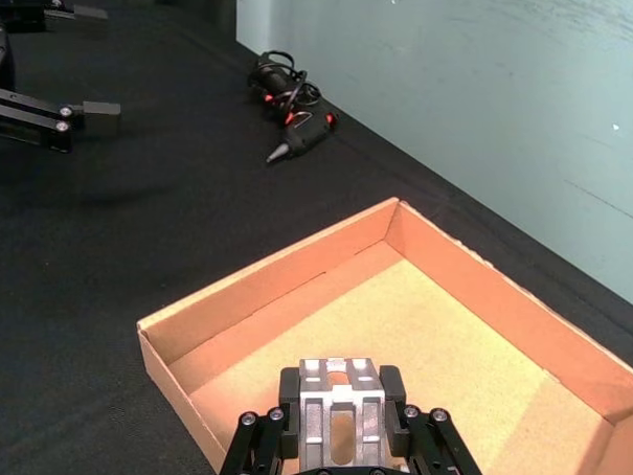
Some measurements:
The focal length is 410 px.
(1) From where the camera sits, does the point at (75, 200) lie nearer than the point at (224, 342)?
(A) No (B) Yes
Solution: A
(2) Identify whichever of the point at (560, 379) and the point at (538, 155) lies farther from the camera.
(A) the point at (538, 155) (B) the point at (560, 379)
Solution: A
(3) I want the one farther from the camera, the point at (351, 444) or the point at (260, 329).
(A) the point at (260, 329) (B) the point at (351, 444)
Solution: A
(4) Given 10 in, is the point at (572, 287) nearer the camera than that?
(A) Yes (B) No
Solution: B
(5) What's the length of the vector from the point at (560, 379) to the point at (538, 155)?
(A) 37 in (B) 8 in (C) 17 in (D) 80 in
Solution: C
